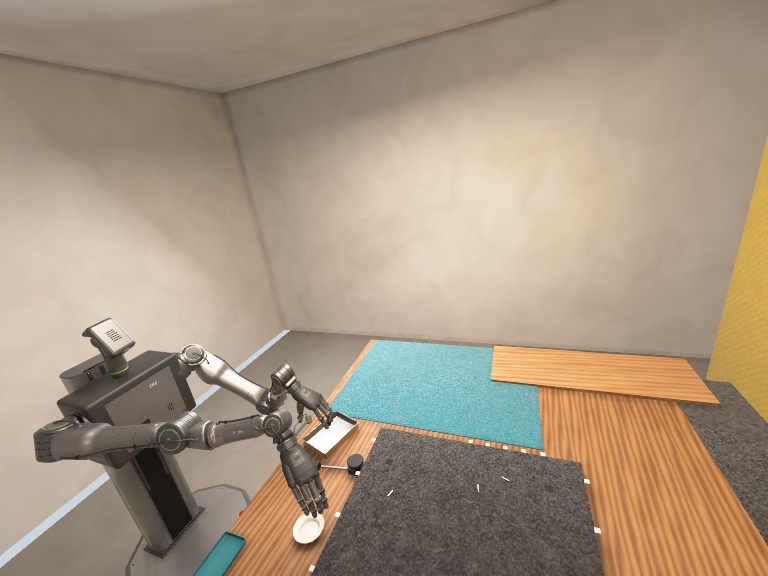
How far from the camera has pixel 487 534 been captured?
1032 mm

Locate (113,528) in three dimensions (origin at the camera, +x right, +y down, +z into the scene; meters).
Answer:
(-1.686, 1.499, 2.051)

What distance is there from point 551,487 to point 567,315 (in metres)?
2.278

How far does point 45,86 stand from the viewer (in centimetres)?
215.3

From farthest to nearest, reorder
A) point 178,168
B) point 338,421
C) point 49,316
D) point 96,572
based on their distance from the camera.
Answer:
1. point 178,168
2. point 49,316
3. point 96,572
4. point 338,421

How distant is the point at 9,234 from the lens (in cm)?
200.5

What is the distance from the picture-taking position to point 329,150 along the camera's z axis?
10.735 ft

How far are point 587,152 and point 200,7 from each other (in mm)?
2726

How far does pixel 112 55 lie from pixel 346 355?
3034mm

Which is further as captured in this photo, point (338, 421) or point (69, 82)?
point (69, 82)

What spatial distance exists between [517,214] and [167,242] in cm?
310.6

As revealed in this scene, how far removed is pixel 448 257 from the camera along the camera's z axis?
3.260 meters

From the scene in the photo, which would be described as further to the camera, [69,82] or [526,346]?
[526,346]

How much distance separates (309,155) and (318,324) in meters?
1.992

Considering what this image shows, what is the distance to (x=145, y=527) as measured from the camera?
154.2 centimetres

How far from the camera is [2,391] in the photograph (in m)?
1.983

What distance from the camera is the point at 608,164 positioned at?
8.339 ft

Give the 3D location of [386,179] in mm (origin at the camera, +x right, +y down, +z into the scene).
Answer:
(24, -1050, 3183)

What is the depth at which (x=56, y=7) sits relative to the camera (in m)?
1.594

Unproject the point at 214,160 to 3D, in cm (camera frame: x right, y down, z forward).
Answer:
(-173.5, -130.5, 336.8)

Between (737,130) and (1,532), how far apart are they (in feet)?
17.557

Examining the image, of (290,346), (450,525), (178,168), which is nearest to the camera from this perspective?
(450,525)

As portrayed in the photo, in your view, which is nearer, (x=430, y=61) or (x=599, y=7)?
(x=599, y=7)
